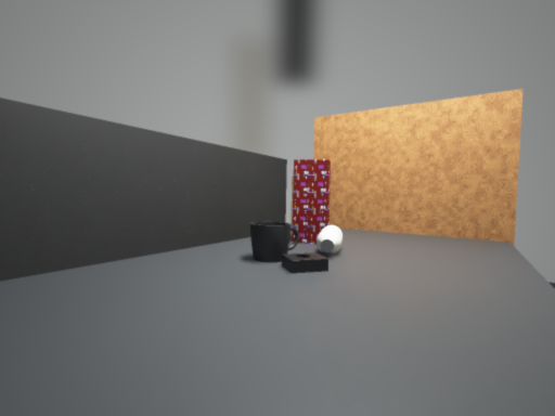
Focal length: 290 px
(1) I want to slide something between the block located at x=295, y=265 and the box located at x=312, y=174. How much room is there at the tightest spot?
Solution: 10 inches
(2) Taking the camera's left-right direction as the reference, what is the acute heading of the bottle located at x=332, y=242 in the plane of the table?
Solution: 76°
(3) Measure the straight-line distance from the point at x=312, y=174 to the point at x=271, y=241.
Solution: 13 inches
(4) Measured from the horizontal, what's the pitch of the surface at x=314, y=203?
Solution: 90°
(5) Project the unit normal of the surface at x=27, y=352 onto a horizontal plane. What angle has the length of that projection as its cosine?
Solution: 90°
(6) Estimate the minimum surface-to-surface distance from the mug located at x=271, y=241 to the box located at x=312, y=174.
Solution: 7 inches
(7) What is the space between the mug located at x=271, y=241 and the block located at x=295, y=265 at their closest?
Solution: 1 inch
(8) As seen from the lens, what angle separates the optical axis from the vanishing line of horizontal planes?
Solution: 3°
